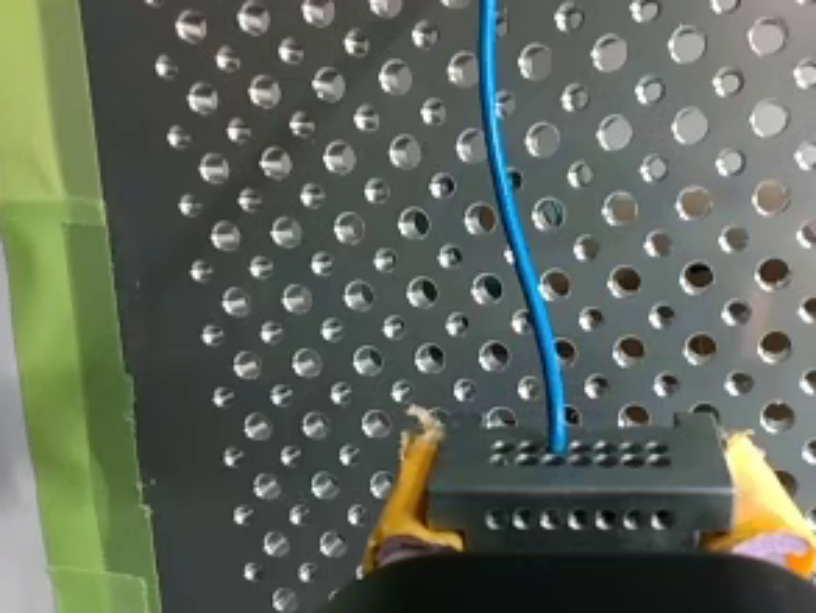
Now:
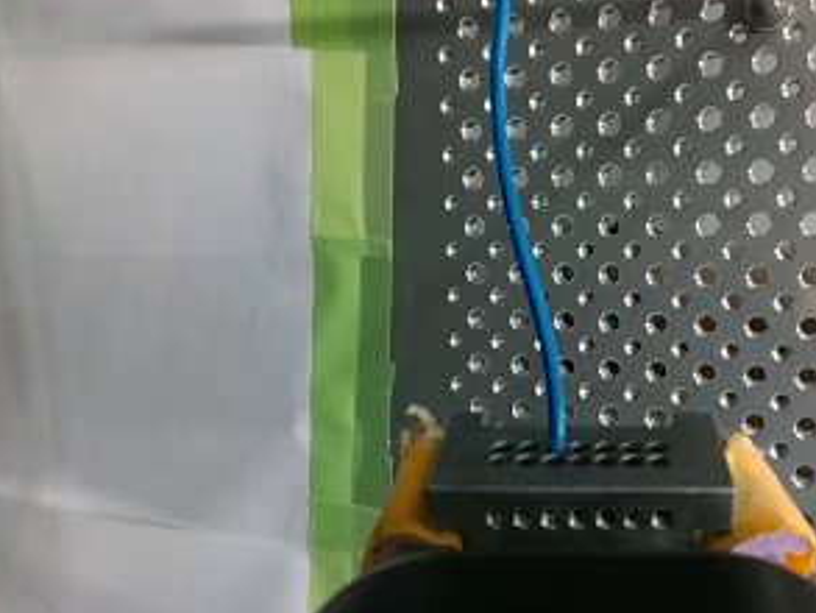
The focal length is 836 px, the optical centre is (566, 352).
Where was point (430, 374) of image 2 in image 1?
[186, 386]
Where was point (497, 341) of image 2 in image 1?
[269, 332]
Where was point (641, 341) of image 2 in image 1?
[469, 314]
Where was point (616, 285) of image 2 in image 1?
[424, 237]
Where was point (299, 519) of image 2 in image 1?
[41, 598]
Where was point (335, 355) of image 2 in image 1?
[50, 370]
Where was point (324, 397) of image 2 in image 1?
[45, 430]
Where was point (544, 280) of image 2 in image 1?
[322, 238]
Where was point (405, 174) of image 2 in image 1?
[106, 100]
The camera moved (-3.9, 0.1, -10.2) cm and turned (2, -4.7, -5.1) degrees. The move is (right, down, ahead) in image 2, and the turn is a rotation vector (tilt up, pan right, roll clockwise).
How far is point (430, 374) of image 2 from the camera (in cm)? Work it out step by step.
Same point in image 1: (186, 386)
Lens distortion: small
Corrected for the turn = (186, 386) rotated by (-2, 4.7, 5.1) degrees = (263, 384)
Shift in x = 263 - 430 = -167 px
Pixels from centre = 263 - 566 = -303 px
Depth = (focal length · move right - pixels from centre · move ahead) / shift = (836 · (-3.9) - (-303) · (-10.2)) / (-167) = (-3260.4 - 3090.6) / (-167) = -6351 / (-167) = 38.0 cm
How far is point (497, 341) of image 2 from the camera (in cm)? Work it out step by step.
Same point in image 1: (269, 332)
Lens distortion: small
Corrected for the turn = (269, 332) rotated by (-2, 4.7, 5.1) degrees = (346, 339)
Shift in x = 346 - 497 = -151 px
Pixels from centre = 346 - 566 = -220 px
Depth = (focal length · move right - pixels from centre · move ahead) / shift = (836 · (-3.9) - (-220) · (-10.2)) / (-151) = (-3260.4 - 2244) / (-151) = -5504.4 / (-151) = 36.5 cm
